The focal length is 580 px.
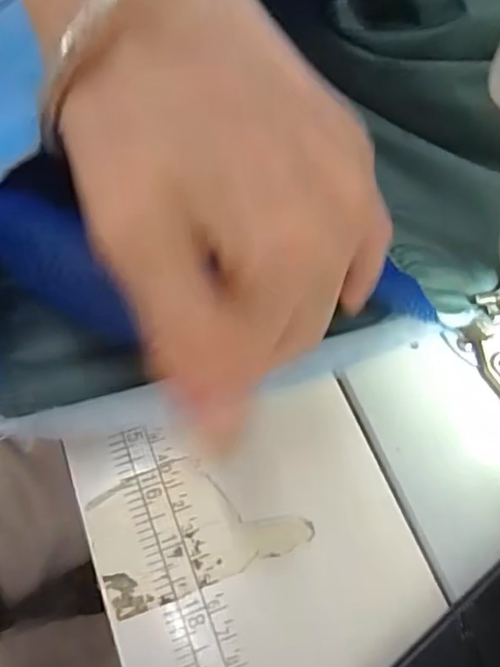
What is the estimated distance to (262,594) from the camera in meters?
0.21

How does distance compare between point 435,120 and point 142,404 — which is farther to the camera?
point 435,120

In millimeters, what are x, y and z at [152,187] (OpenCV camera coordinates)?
(-22, -32, 133)

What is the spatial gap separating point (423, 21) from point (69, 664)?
0.42 m

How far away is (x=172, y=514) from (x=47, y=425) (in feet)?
0.20

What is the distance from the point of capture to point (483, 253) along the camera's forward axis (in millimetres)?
279

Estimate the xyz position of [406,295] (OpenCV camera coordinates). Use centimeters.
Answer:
(6.7, -1.5, 24.5)

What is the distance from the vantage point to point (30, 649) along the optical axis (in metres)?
0.38

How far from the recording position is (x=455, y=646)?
7.78 inches

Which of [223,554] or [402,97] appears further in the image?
[402,97]

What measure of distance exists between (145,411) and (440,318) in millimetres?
135

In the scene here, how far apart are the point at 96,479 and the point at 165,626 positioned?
0.06 m

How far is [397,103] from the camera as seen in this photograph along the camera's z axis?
0.29 metres

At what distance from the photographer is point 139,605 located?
0.21m

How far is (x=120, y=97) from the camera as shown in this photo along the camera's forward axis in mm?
134

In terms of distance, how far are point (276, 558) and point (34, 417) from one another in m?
0.11

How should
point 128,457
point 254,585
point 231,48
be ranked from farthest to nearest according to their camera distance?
1. point 128,457
2. point 254,585
3. point 231,48

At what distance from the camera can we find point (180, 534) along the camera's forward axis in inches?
8.89

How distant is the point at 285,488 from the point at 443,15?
22.8 centimetres

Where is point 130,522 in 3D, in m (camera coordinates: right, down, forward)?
(-0.048, 0.077, 0.228)

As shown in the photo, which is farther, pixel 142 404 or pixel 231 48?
pixel 142 404

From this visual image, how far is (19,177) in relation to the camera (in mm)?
202

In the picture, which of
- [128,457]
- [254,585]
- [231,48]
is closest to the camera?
[231,48]
